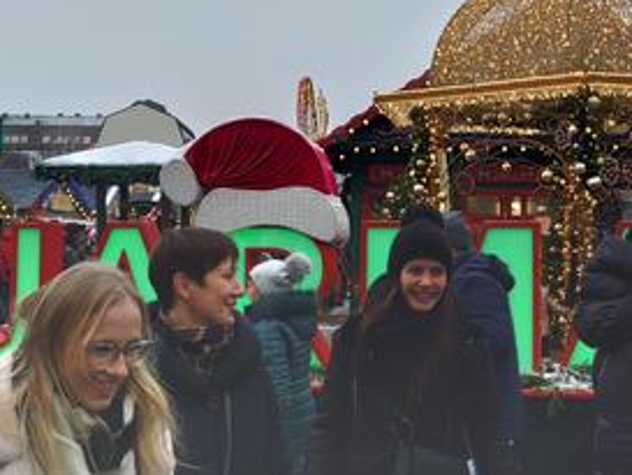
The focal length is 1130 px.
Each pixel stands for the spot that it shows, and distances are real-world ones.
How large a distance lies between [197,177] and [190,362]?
516 centimetres

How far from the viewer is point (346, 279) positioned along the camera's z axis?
9812 mm

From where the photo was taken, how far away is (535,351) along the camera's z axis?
23.2 ft

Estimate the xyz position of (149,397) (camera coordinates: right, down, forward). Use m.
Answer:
(-0.33, 0.31, 2.28)

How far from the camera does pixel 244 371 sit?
279 cm

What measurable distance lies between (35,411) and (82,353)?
0.46ft

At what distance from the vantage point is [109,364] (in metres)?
2.18

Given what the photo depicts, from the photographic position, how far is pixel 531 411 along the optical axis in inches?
272

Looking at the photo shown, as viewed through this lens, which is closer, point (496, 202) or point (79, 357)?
point (79, 357)

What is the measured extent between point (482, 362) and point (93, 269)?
5.22ft

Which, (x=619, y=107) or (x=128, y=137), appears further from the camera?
(x=128, y=137)

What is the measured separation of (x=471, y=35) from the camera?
10.9m

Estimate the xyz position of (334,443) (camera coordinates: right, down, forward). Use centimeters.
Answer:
(6, 61, 339)

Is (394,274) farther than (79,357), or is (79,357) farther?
(394,274)

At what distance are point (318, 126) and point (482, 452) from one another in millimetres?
20003

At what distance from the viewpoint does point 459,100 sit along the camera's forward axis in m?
10.4

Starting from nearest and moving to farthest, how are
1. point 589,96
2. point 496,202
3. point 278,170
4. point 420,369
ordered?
1. point 420,369
2. point 278,170
3. point 589,96
4. point 496,202

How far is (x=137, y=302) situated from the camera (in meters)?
2.26

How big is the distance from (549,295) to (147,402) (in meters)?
8.47

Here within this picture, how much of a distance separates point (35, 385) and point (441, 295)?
1588 millimetres

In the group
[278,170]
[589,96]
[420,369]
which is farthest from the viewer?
[589,96]

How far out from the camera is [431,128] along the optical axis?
10962 millimetres

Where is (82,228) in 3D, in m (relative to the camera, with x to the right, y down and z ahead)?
(-4.72, -0.20, 23.49)
